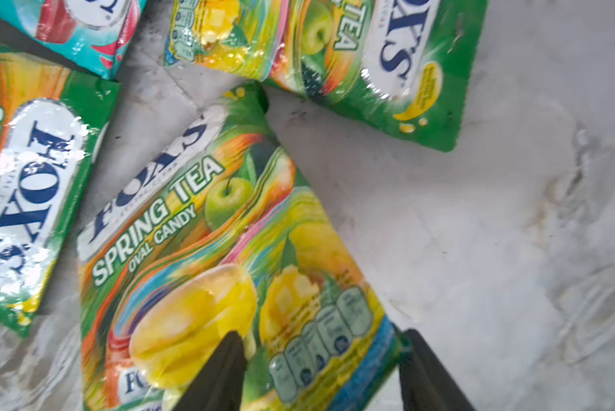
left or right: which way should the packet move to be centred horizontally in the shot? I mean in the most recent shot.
right
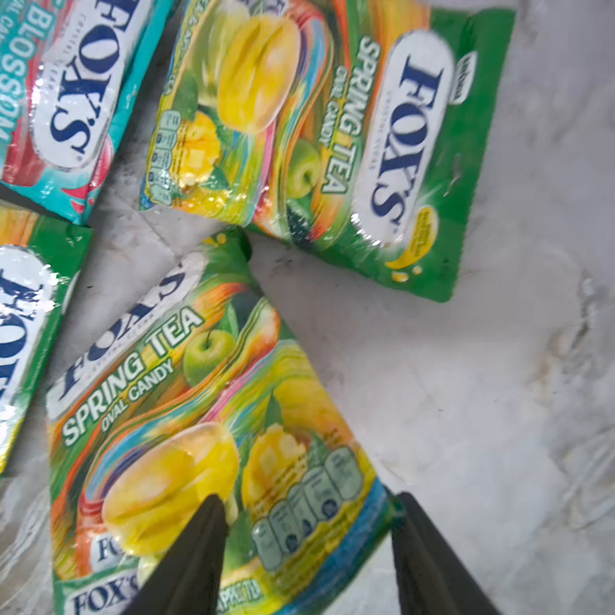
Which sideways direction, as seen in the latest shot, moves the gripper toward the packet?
left
